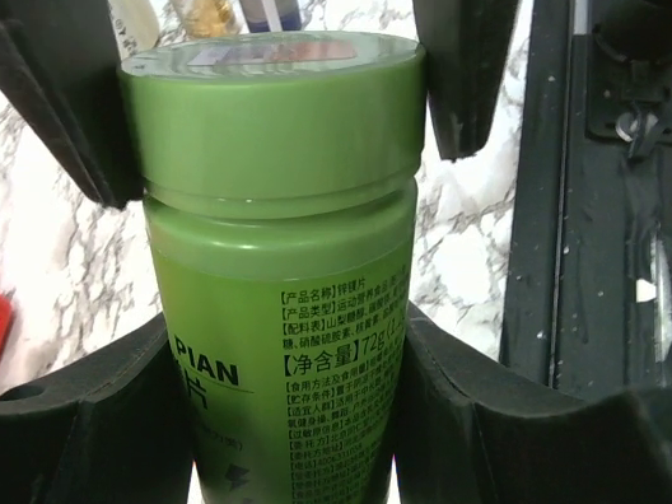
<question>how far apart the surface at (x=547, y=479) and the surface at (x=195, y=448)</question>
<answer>About 79 mm</answer>
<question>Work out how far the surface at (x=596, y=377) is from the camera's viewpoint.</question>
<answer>About 326 mm</answer>
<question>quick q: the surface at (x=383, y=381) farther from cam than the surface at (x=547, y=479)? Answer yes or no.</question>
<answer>Yes</answer>
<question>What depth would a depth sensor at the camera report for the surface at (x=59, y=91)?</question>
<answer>About 59 mm</answer>
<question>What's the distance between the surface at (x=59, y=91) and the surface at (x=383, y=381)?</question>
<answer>About 72 mm</answer>
